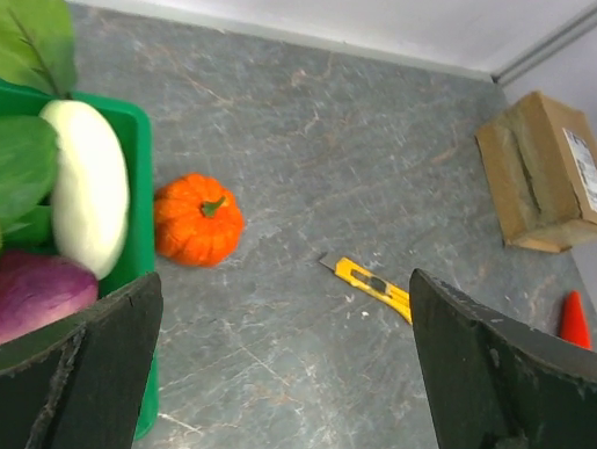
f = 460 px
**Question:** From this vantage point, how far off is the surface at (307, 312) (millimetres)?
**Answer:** Roughly 452 mm.

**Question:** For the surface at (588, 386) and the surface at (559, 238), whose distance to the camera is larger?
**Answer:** The surface at (559, 238).

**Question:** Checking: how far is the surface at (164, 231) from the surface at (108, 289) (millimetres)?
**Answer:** Roughly 60 mm.

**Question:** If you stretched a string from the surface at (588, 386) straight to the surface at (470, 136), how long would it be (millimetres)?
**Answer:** Roughly 737 mm.

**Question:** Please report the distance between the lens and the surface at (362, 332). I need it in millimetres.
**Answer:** Roughly 481 mm.

